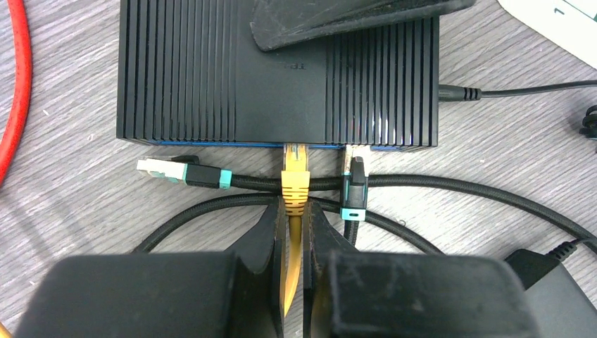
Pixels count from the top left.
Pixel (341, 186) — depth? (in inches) 5.7 inches
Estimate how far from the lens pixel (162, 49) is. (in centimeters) 12.8 centimeters
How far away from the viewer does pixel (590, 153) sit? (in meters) 0.165 meters
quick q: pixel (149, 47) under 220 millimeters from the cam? Yep
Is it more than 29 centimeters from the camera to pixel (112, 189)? Nope
